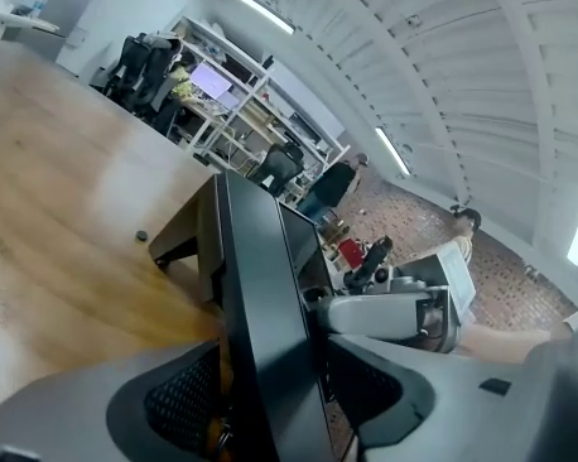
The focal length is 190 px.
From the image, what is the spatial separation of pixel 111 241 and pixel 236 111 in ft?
11.093

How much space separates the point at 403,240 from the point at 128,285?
401.6 cm

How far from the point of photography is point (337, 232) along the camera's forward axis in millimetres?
4687

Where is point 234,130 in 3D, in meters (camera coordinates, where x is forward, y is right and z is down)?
(2.983, -0.919, -1.731)

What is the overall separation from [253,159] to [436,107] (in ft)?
9.381

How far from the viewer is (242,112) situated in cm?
283.5

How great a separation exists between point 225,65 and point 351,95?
310.1 cm

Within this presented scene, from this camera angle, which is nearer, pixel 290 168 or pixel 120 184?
pixel 120 184

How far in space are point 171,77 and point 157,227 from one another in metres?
2.218

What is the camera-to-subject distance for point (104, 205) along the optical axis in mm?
130

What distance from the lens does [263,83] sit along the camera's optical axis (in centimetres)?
269.5

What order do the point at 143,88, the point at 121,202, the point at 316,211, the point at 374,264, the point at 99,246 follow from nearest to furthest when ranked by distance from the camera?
1. the point at 99,246
2. the point at 121,202
3. the point at 143,88
4. the point at 374,264
5. the point at 316,211

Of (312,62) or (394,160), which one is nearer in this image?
(312,62)

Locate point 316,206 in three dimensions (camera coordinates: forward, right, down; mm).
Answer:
(2725, 391, -355)

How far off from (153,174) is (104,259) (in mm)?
167

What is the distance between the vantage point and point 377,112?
3.273 m

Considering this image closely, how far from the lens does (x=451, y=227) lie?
2793mm

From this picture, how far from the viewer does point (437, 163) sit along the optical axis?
295.3 centimetres

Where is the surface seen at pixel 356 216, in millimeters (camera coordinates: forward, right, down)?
(4668, 1692, -369)

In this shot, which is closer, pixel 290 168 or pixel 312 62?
pixel 290 168

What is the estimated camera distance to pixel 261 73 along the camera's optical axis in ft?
8.743

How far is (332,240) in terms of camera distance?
464.8cm

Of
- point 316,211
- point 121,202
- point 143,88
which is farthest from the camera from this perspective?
point 316,211
